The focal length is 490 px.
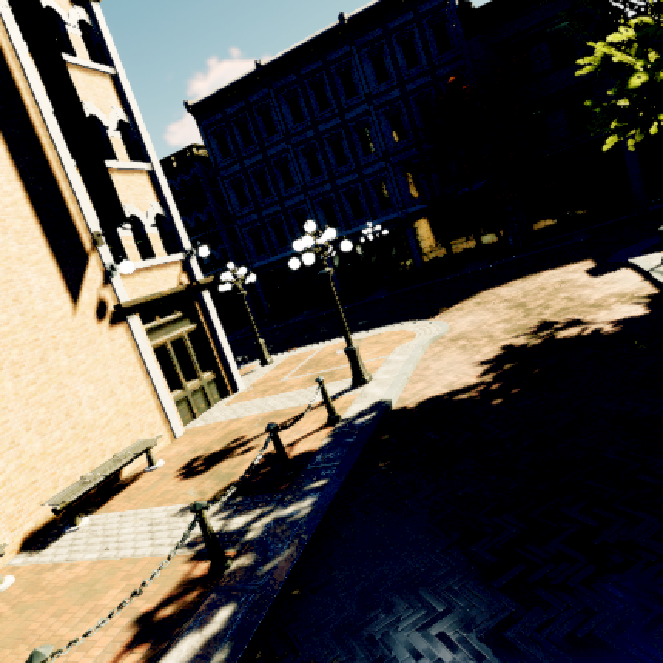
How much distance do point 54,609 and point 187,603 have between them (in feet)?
6.72

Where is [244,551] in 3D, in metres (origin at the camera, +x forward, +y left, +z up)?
(5.75, 1.03, -2.60)

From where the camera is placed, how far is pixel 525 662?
11.2ft

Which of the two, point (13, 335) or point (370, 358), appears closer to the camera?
point (13, 335)

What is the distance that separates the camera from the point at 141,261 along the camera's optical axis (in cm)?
1212

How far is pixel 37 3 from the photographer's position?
992 centimetres

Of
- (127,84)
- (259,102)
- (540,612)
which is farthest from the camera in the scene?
(259,102)

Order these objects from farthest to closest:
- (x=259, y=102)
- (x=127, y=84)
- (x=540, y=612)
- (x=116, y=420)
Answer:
(x=259, y=102) > (x=127, y=84) > (x=116, y=420) > (x=540, y=612)

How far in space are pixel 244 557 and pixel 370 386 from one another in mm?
5447

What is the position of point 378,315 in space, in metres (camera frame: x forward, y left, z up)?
(20.41, -1.92, 0.65)

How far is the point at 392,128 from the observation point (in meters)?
26.1

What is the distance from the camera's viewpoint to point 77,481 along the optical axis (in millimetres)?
8725

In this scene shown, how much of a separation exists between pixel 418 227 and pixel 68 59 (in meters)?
18.8

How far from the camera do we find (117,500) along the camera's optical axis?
8884 mm

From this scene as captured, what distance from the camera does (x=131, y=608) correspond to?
17.7 feet

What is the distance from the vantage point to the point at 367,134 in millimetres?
26575

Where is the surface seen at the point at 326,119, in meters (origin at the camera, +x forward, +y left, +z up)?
(26.89, 0.33, 11.42)

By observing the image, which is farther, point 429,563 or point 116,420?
point 116,420

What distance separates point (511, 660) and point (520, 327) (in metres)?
9.12

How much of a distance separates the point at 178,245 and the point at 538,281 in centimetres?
1134

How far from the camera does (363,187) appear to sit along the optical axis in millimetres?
27170

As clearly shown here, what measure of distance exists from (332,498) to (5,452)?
19.0ft

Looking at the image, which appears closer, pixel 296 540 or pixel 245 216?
pixel 296 540
